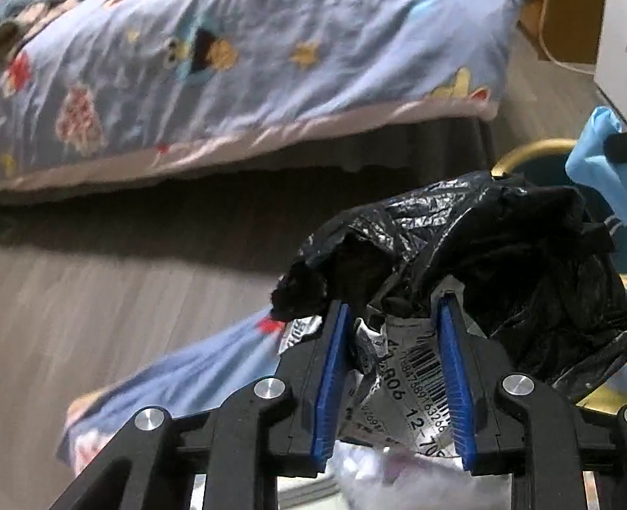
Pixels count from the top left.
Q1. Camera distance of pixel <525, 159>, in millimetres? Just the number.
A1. 466

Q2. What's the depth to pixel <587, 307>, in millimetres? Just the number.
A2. 127

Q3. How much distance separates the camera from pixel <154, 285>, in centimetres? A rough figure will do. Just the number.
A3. 80

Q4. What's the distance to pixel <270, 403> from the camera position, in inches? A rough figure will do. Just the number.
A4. 3

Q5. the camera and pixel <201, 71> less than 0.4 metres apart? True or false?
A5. false

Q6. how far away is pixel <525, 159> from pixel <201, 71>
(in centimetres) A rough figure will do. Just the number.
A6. 53

